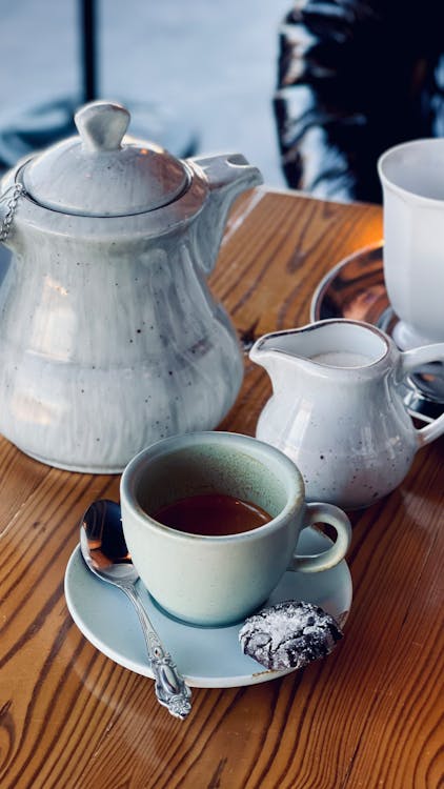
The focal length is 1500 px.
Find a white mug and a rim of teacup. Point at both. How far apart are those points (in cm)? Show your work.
White mug: at (219, 558), depth ≈ 65.8 cm
Rim of teacup: at (213, 439), depth ≈ 71.8 cm
Difference across the image ≈ 5.0 cm
Depth difference = 71.8 - 65.8 = 6.0 cm
Total distance = sqrt(difference across the image^2 + depth difference^2) = sqrt(5.0^2 + 6.0^2) = 7.8 cm
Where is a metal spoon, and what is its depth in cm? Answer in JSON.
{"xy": [124, 577], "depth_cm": 72.0}
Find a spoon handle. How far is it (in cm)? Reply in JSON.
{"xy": [161, 664], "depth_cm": 66.6}
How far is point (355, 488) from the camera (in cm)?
77.0
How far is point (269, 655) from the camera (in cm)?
66.8
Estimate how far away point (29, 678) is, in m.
0.688
